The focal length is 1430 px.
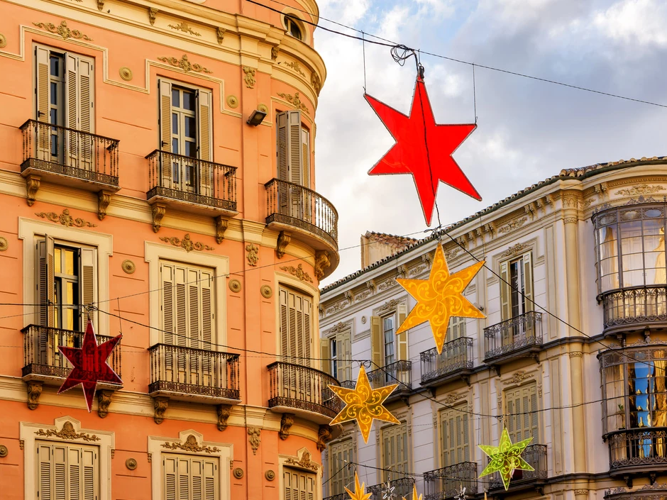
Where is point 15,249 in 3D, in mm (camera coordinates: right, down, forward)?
(-5553, -12, 24898)

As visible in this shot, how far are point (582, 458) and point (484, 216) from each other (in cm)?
785

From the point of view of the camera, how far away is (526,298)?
40.7 m

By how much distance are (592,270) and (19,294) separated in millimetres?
19451

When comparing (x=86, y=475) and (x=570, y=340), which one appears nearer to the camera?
(x=86, y=475)

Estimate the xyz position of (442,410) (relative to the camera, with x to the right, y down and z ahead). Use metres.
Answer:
(3.28, 4.84, 43.39)

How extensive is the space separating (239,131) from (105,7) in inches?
142

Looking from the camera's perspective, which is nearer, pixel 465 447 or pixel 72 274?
pixel 72 274

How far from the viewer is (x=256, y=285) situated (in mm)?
27906

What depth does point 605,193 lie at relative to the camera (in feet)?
129

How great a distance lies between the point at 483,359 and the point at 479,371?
46cm

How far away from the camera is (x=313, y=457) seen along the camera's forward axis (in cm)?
2859

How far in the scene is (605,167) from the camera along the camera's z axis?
129 feet

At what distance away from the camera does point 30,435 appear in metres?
24.2

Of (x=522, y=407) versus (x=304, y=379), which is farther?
(x=522, y=407)

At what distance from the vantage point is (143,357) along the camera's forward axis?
25.8m

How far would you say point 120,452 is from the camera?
25247mm

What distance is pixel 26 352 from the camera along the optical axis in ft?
79.8

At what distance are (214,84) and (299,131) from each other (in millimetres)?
2095

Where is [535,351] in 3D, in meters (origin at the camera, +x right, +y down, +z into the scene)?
(5.55, 2.79, 39.68)

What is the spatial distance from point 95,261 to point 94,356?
2.32 meters
